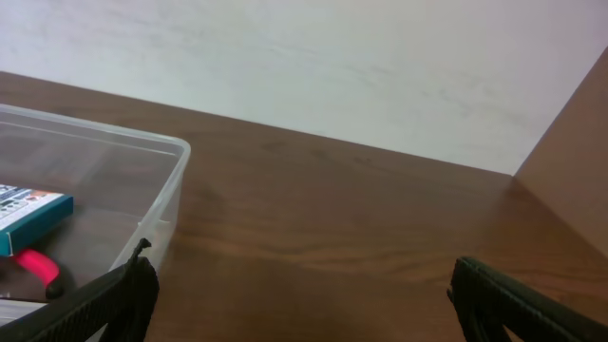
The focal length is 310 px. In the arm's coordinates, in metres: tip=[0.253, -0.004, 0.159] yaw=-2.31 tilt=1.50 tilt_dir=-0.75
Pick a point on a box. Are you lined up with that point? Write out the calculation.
Box: pixel (34, 211)
Spot straight below the gripper: below the image
Error right in the image: about -0.209 m
Error up in the image: about 0.143 m
Image right, in the arm's axes = (cos(yaw), sin(yaw)) = (cos(-2.31), sin(-2.31)) = (-0.674, -0.739)
Image up, in the arm's axes = (-sin(yaw), cos(yaw)) = (0.739, -0.674)
Move = error right * image right + error up * image up = -0.209 * (-0.674, -0.739) + 0.143 * (0.739, -0.674) = (0.247, 0.058) m
Target = tip + move = (0.253, -0.004) + (0.247, 0.058) = (0.500, 0.054) m
Length of the move = sqrt(0.247^2 + 0.058^2) = 0.254 m
Lined up (within 0.02 m)? 0.254 >= 0.02, so no
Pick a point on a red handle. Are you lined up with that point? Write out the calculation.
Red handle: pixel (39, 266)
Spot straight below the gripper: below the image
Error right in the image: about -0.185 m
Error up in the image: about 0.109 m
Image right, in the arm's axes = (cos(yaw), sin(yaw)) = (cos(-2.31), sin(-2.31)) = (-0.674, -0.739)
Image up, in the arm's axes = (-sin(yaw), cos(yaw)) = (0.739, -0.674)
Move = error right * image right + error up * image up = -0.185 * (-0.674, -0.739) + 0.109 * (0.739, -0.674) = (0.205, 0.063) m
Target = tip + move = (0.253, -0.004) + (0.205, 0.063) = (0.458, 0.059) m
Length of the move = sqrt(0.205^2 + 0.063^2) = 0.214 m
Lined up (within 0.02 m)? 0.214 >= 0.02, so no
